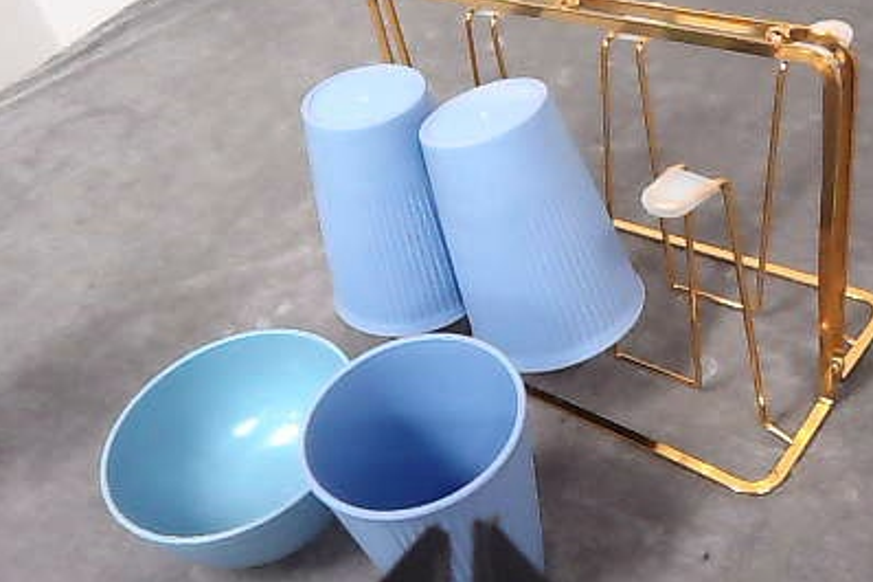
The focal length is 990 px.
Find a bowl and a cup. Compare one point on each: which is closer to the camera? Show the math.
Bowl: pixel (202, 453), depth: about 48.3 cm
Cup: pixel (417, 442), depth: about 38.0 cm
Depths: 38.0 < 48.3
Closer to the camera: cup
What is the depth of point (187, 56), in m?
0.864
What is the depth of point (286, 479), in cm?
47.6
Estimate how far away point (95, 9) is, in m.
1.507
